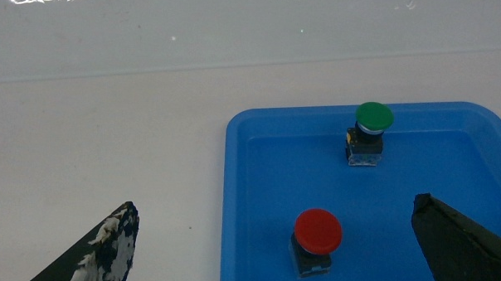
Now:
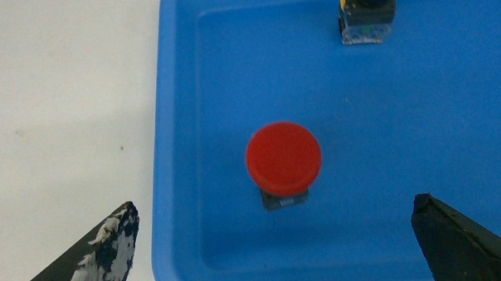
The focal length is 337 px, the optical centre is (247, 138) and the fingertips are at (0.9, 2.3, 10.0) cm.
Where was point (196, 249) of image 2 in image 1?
out of view
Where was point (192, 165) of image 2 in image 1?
[245, 242]
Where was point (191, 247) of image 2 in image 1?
out of view
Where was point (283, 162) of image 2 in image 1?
[318, 232]
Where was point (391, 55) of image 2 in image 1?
[382, 174]
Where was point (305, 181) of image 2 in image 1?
[332, 246]
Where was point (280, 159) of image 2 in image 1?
[316, 230]
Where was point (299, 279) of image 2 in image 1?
out of view
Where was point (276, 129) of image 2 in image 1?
[313, 212]
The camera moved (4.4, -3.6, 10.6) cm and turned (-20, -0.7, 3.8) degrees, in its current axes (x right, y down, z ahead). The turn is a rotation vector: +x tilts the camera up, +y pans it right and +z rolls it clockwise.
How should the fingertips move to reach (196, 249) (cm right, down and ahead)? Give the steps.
In image 1: out of view, so can't triangulate
Depth ~ 22.2 cm
Right of the camera = (x - centre x) * depth / focal length = (196 - 247) * 22.2 / 337 = -3.4 cm
Down from the camera = (y - centre y) * depth / focal length = (249 - 138) * 22.2 / 337 = 7.3 cm
From the fingertips = (right, down, depth) - fingertips = (-3.4, 7.3, 22.2) - (0.9, 2.3, 10.0) = (-4.3, 5.0, 12.2) cm
If I closed now, would that point be between the fingertips? no
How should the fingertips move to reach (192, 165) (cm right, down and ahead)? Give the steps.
In image 1: (245, 242)
Lens distortion: small
Without the rotation = (245, 242) rotated by (20, 0.7, -3.8) degrees = (252, 121)
Parallax in x = 252 - 192 = 60 px
Pixels from centre = 252 - 247 = 5 px
Depth = (focal length * move right - pixels from centre * move ahead) / parallax = (337 * 4.4 - 5 * 10.6) / 60 = (1482.8 - 53) / 60 = 1429.8 / 60 = 23.8 cm
Right of the camera = (x - centre x) * depth / focal length = (192 - 247) * 23.8 / 337 = -3.9 cm
Down from the camera = (y - centre y) * depth / focal length = (165 - 138) * 23.8 / 337 = 1.9 cm
From the fingertips = (right, down, depth) - fingertips = (-3.9, 1.9, 23.8) - (0.9, 2.3, 10.0) = (-4.8, -0.4, 13.8) cm
If I closed now, would that point be between the fingertips? no
